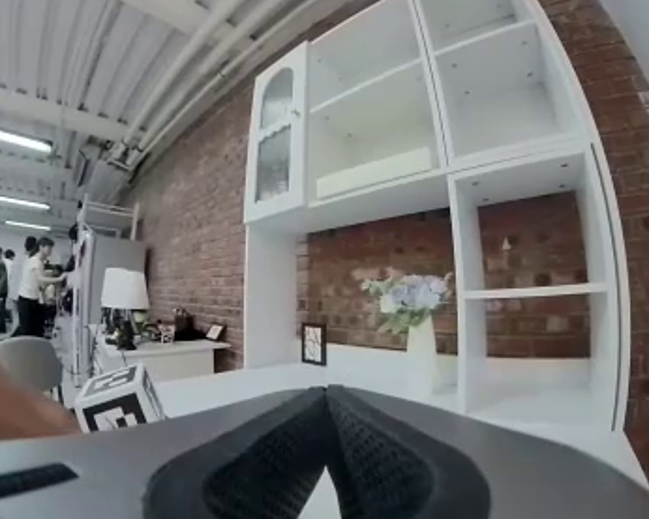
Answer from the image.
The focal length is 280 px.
### For this image, is the camera closer to point (130, 296) or not, when compared with point (546, 109)? Reply YES or NO.
NO.

### How far into the scene is point (197, 291), counting from the camera (cm)? Number only.
193.3

### how far is point (351, 407) from point (197, 291) in real life
Report lengths in cm. Number only.
206.6

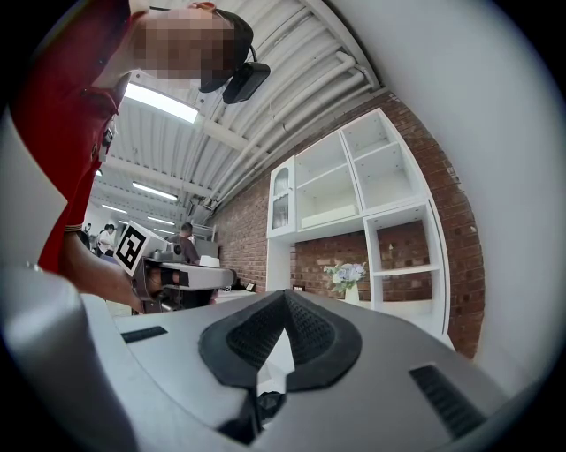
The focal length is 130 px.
### For this image, is the camera closer to point (158, 216) or not, when compared with point (293, 181)? Reply YES or NO.
NO.

### How far into the scene is point (282, 167), counting from the camera (cm)? Number only.
114.7

### how far is point (194, 124) from point (293, 181) in real life
Report lengths in cm. Number only.
176.9

